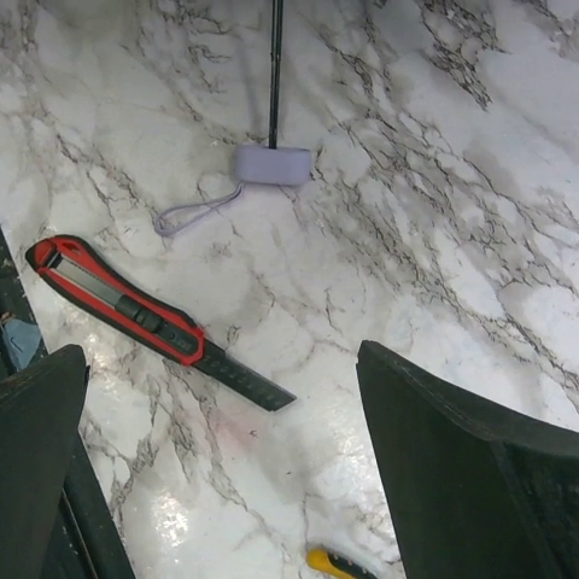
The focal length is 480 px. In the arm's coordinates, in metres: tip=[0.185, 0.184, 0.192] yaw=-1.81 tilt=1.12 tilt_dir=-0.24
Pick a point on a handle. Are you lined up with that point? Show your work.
Handle: at (63, 259)
Going straight down, the gripper lands at: (234, 385)
Offset right in the image ≈ -0.119 m
Offset up in the image ≈ 0.088 m
Image right, in the arm's axes = (cos(yaw), sin(yaw)) = (cos(-1.81), sin(-1.81)) = (-0.237, -0.972)
Image up, in the arm's axes = (-sin(yaw), cos(yaw)) = (0.972, -0.237)
Move = offset right × image right + offset up × image up = -0.119 × (-0.237, -0.972) + 0.088 × (0.972, -0.237) = (0.114, 0.095) m
Goal = tip + move = (0.185, 0.184) + (0.114, 0.095) = (0.299, 0.279) m
Distance to move = √(0.114² + 0.095²) = 0.148 m
Lined up (within 0.02 m)? 0.148 ≥ 0.02, so no
